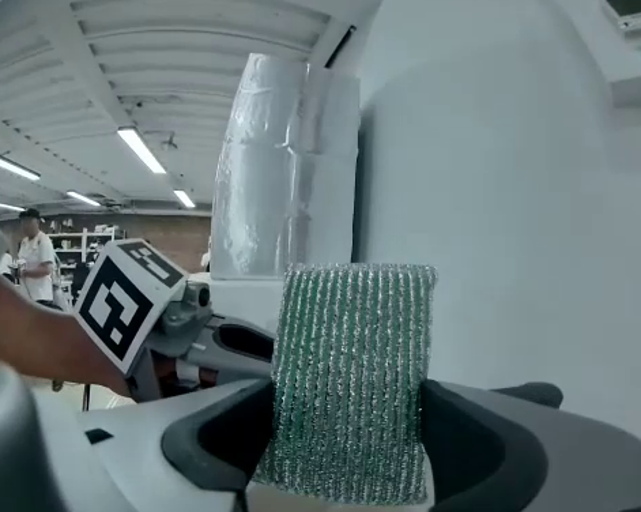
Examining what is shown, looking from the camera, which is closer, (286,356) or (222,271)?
(286,356)

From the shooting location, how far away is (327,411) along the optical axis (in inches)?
2.78

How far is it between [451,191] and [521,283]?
221 millimetres

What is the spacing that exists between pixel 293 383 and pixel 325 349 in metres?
0.021

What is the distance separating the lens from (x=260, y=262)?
18.64 inches

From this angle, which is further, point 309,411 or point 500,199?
point 500,199

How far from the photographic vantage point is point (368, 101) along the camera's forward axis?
677 mm

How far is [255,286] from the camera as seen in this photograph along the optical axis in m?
0.424

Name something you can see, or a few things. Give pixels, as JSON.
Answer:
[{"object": "green mesh scrubber", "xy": [349, 379]}]

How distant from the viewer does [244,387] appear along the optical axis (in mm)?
69

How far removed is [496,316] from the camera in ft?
0.794

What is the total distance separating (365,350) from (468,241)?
0.342 metres

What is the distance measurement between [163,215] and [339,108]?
5.858 metres

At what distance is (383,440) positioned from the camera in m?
0.061

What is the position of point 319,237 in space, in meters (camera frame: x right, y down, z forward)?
(-0.004, -0.047, 0.524)

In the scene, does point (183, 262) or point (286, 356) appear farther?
point (183, 262)

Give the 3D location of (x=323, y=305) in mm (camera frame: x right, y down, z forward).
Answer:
(1, 23, 93)

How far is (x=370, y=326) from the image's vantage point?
0.274ft
